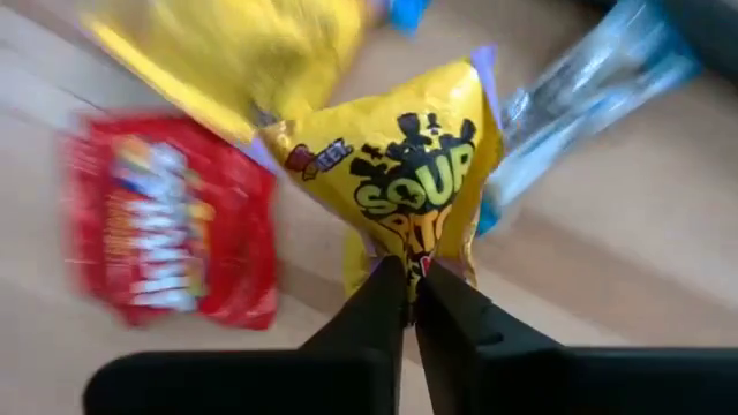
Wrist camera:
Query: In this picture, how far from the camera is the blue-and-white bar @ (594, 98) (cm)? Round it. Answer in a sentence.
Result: From where the picture was taken, the blue-and-white bar @ (594, 98) is about 13cm away.
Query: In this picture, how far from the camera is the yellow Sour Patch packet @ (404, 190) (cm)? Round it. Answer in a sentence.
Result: From where the picture was taken, the yellow Sour Patch packet @ (404, 190) is about 9cm away.
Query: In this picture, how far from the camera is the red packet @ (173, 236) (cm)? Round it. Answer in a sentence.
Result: From where the picture was taken, the red packet @ (173, 236) is about 13cm away.
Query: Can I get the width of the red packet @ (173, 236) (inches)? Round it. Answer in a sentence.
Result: To grasp the red packet @ (173, 236), the gripper must open about 3in.
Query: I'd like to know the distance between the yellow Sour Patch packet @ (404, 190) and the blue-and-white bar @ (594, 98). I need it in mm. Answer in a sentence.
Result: Going straight from the yellow Sour Patch packet @ (404, 190) to the blue-and-white bar @ (594, 98) covers 86mm.
